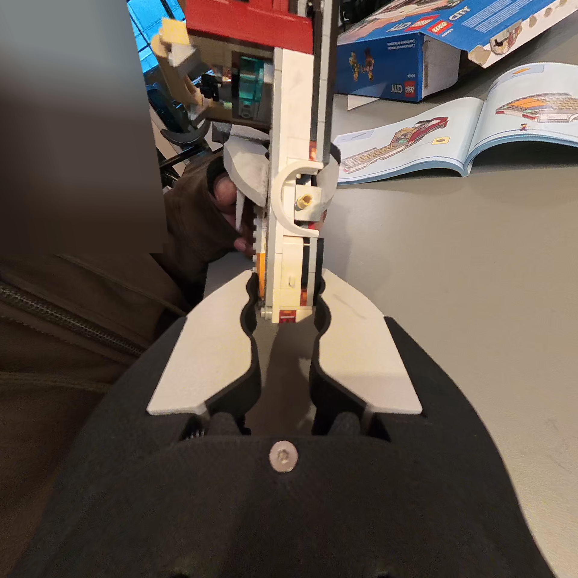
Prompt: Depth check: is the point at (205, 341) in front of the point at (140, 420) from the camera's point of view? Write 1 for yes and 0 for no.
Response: 0

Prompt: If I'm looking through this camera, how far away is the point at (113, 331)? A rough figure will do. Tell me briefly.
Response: It's 19 cm away.

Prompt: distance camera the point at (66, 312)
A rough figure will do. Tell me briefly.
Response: Approximately 16 cm.

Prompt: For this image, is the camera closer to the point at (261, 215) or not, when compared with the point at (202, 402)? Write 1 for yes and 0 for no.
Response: 0

